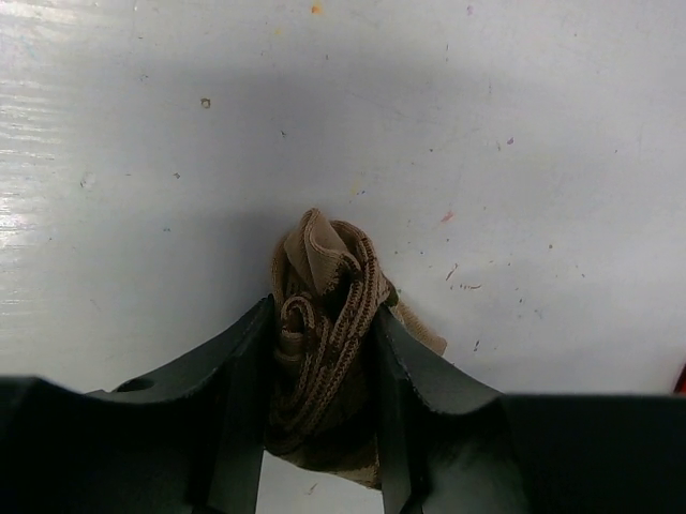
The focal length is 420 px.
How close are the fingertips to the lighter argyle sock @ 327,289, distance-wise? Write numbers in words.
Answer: Two centimetres
